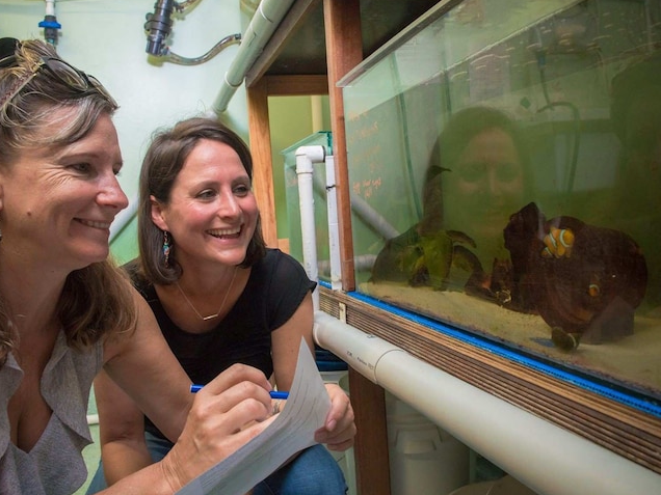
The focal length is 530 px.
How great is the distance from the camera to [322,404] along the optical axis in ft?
2.44

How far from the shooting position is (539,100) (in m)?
0.77

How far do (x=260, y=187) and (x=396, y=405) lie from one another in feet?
3.82

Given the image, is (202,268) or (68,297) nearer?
(68,297)

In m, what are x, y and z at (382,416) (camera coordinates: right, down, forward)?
(0.14, 0.45, 1.41)

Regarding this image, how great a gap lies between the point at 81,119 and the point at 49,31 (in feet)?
6.91

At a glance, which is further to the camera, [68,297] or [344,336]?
[344,336]

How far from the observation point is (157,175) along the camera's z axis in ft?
4.21

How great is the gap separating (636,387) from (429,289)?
1.84ft

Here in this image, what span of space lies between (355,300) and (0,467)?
79 cm

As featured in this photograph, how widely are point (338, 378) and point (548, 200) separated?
3.26ft

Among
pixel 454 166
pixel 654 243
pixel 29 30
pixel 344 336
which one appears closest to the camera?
pixel 654 243

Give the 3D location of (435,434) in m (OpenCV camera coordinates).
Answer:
(0.27, 0.48, 1.37)

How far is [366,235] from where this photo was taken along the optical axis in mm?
1376

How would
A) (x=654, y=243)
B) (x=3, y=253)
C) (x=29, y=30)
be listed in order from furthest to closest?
(x=29, y=30) → (x=3, y=253) → (x=654, y=243)

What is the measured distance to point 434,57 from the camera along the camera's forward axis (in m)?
0.99

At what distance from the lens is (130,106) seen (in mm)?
2618

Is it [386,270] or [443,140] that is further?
[386,270]

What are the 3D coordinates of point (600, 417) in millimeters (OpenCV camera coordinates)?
(277, 175, 559)

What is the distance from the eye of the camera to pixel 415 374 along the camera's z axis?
889 mm

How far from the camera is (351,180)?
134 centimetres

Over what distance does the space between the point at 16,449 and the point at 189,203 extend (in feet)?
2.00

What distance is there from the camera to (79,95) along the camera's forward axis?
0.80 metres
